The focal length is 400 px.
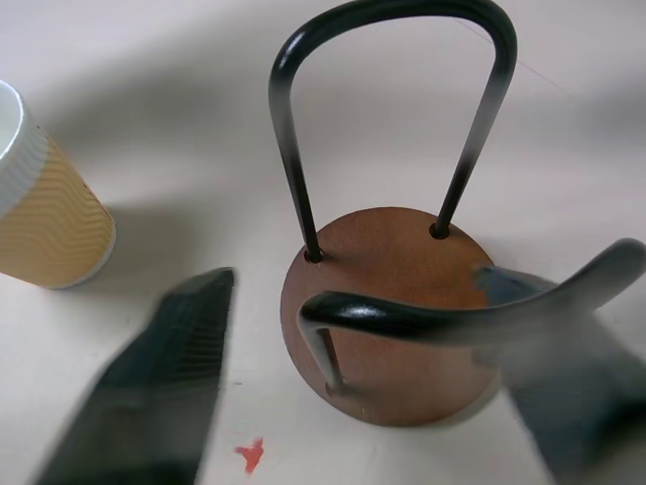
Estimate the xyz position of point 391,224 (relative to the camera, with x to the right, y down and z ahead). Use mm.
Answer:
(37, -9, 202)

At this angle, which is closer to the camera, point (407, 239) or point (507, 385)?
point (507, 385)

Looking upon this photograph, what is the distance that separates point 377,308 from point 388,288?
11.9 centimetres

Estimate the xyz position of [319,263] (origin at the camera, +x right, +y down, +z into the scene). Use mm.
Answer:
(1, 10, 195)

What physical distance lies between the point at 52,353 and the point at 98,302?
0.101 ft

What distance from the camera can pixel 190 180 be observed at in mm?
233

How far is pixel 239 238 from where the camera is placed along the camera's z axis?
0.696 ft

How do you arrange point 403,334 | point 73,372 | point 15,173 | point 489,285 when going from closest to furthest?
point 403,334 < point 489,285 < point 15,173 < point 73,372

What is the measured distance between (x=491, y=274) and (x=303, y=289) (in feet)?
0.350

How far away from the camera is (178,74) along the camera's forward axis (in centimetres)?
27.4

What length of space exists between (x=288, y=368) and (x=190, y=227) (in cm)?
9.5

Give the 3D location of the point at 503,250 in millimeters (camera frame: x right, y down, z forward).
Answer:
(91, 3, 196)

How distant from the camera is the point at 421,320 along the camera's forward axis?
0.221 feet

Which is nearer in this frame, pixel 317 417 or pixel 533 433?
pixel 533 433

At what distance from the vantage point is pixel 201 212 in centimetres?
22.3

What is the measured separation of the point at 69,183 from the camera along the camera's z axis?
0.571ft

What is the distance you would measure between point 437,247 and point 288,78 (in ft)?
0.417

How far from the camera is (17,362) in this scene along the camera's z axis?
0.631 feet

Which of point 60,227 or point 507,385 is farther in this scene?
point 60,227

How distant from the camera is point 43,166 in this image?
0.158m

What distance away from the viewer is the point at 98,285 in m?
0.209

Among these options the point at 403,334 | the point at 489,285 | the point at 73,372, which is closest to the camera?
the point at 403,334

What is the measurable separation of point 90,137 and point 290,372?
0.648ft
